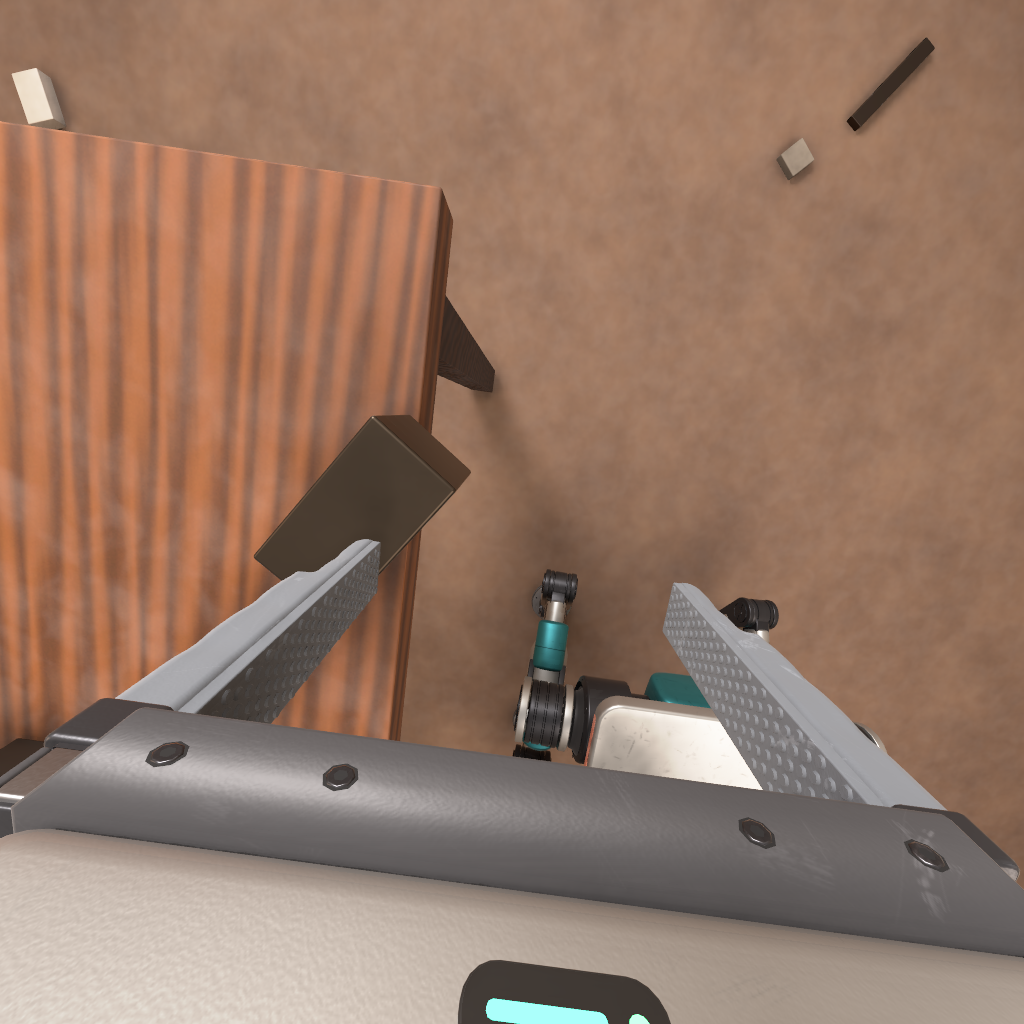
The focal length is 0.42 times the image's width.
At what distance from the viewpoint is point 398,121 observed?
3.133 feet

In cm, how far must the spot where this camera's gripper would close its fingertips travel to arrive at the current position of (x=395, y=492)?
8.1

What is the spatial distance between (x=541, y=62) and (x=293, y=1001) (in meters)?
1.30

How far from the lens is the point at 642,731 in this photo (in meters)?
0.60

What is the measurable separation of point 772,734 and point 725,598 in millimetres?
1154

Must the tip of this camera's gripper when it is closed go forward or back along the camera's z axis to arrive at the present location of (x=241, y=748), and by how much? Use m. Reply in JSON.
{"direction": "back", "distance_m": 0.139}

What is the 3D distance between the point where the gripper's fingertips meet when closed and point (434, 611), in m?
1.02

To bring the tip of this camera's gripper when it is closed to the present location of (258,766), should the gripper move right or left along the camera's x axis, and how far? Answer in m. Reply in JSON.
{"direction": "left", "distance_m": 0.040}

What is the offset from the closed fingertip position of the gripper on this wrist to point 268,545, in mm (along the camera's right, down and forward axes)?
(-131, -16, 33)

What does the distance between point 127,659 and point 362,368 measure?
293 mm

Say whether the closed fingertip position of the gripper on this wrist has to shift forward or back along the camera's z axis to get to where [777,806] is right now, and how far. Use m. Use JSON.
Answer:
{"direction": "back", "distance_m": 0.136}

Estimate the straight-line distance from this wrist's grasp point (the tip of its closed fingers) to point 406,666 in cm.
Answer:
24.1

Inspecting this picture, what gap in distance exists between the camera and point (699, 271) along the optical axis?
1.00 metres

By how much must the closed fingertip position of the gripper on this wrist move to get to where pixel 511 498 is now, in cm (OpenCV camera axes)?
(-0.6, -6.6, 91.3)

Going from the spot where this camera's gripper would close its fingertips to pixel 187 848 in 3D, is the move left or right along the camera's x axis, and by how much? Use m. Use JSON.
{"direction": "left", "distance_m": 0.042}

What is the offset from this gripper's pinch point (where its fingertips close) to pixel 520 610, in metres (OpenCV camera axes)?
(0.017, 0.218, 0.974)

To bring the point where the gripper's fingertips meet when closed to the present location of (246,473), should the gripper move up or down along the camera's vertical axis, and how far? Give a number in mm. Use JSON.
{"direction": "up", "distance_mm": 60}

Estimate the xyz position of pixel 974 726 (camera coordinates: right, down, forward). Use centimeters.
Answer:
(122.5, 56.8, 122.4)

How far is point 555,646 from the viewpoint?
880mm

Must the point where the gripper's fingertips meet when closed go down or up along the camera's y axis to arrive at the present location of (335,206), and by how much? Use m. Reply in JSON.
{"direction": "up", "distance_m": 0.224}
